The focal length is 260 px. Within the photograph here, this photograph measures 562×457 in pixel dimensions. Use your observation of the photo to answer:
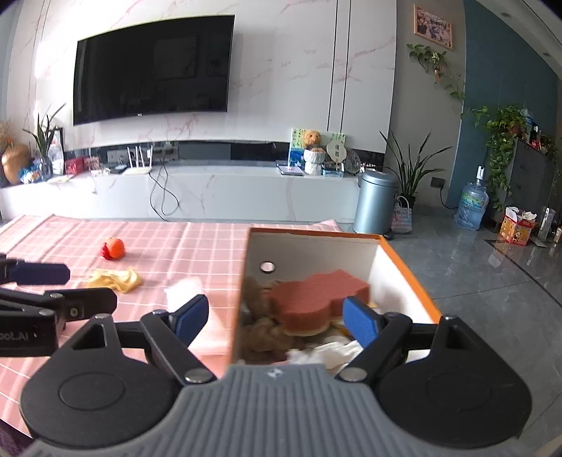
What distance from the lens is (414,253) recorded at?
1480mm

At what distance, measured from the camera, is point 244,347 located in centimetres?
28.7

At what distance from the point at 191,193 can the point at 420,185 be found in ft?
5.98

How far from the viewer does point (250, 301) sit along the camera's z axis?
0.32 meters

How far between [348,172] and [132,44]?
5.844 ft

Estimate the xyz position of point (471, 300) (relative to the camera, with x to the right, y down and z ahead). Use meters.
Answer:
(1.018, 0.327, 1.076)

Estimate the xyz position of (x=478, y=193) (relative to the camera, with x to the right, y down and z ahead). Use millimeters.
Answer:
(1755, -385, 1778)

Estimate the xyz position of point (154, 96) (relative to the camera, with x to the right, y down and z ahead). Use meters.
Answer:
(-0.800, -0.925, 1.421)

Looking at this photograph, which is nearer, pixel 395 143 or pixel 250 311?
pixel 250 311

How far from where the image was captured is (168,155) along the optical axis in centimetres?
169.4

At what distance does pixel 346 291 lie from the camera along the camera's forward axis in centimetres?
29.6

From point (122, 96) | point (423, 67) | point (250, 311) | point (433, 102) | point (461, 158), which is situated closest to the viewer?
point (250, 311)

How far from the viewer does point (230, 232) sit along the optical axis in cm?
62.7

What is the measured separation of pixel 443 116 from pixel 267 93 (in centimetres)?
146.0

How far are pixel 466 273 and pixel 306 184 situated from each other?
1.17 meters

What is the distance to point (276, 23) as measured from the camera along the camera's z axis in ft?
4.44

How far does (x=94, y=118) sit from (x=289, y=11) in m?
1.56

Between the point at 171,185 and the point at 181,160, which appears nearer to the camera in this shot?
the point at 171,185

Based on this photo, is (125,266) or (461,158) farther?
(461,158)

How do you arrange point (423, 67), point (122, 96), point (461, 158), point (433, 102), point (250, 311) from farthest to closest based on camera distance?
point (461, 158), point (433, 102), point (423, 67), point (122, 96), point (250, 311)

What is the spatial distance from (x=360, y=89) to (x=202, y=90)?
1090 millimetres

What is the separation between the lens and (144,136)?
163.3 cm

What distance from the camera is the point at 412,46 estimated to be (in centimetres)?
144.5
